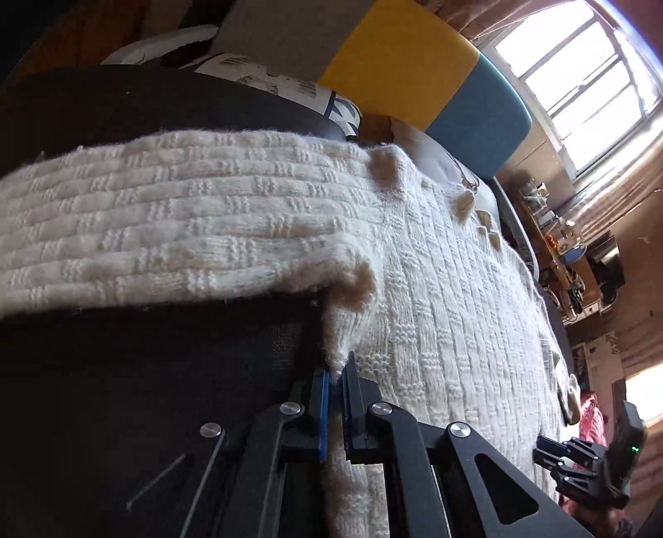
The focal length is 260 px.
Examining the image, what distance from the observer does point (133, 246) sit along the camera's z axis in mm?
95

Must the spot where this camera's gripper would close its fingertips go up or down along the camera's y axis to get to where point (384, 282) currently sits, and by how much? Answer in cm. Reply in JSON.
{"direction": "up", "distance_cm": 3.9}

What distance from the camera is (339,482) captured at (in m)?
0.099

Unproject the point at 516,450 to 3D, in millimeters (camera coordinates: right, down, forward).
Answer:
(172, 149, 153)

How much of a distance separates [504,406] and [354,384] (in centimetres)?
16.9

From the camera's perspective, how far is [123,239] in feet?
0.307

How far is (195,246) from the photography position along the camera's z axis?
0.343 ft

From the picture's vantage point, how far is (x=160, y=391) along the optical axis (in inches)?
3.55

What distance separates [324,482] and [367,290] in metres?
0.099

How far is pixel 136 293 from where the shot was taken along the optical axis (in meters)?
0.091

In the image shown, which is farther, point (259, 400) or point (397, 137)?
point (397, 137)

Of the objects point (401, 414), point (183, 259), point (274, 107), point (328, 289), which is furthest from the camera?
point (274, 107)

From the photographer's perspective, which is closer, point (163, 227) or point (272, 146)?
point (163, 227)

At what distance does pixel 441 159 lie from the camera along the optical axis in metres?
0.621

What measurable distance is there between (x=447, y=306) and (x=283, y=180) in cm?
14.5

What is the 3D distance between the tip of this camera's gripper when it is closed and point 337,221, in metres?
0.076

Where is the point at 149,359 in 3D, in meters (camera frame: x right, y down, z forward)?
(-0.085, 0.032, 0.093)

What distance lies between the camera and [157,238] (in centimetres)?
10.0

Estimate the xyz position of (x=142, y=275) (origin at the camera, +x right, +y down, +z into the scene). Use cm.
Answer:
(-8.6, -0.7, 9.3)

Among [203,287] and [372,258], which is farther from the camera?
[372,258]

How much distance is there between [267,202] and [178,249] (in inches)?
2.15

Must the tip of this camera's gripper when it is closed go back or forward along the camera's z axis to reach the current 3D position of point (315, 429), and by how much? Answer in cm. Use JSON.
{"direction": "back", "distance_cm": 5.8}

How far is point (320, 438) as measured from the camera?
6.9cm

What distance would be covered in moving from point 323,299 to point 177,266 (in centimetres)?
7.4

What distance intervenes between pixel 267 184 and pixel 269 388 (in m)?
0.113

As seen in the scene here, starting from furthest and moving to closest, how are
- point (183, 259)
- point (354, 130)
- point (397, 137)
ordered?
point (397, 137), point (354, 130), point (183, 259)

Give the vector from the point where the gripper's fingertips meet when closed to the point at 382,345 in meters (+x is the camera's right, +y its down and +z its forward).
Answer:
(0.028, -0.004, 0.006)
